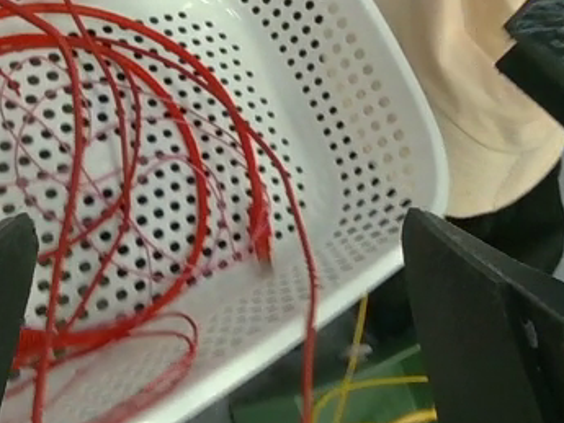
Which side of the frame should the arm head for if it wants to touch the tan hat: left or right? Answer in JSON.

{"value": "right"}

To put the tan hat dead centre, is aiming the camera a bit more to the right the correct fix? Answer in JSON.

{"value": "yes"}

